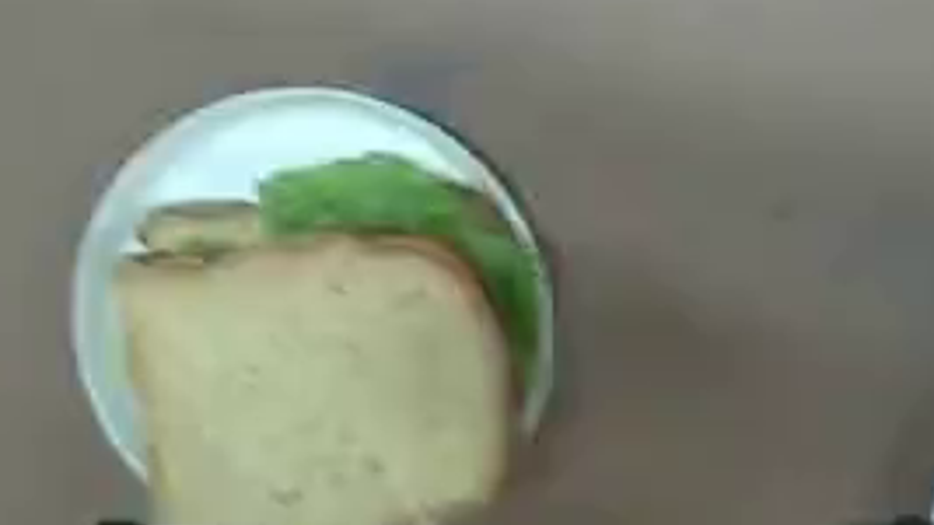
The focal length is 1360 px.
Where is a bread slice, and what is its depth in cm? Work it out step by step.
Location: (320, 379)
Opposite edges: (145, 416), (509, 363)
Apparent size = √((509 − 145)² + (416 − 363)²) = 368 px
Actual size ≈ 13.5 cm
Distance from the camera = focal length × actual size / apparent size = 1360 × 13.5 / 368 = 49.9 cm
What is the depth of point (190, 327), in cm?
48.4
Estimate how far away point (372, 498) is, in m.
0.478
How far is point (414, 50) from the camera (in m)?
0.527
